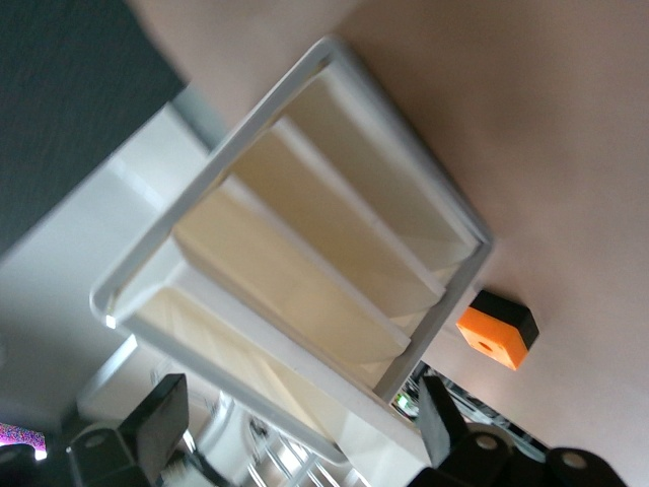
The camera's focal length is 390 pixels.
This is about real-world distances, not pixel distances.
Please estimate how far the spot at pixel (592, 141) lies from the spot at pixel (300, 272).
About 24.3 centimeters apart.
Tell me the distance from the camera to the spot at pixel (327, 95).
The camera is 37.0 centimeters from the spot at pixel (327, 95).
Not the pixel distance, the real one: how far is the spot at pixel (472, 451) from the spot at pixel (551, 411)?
That's roughly 89.2 centimeters.
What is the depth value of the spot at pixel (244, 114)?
I'd estimate 64.8 centimeters.
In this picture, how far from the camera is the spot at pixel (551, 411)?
Its depth is about 82.2 centimeters.
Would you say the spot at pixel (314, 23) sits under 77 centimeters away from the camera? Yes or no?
yes
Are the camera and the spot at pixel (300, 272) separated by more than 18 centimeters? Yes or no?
yes
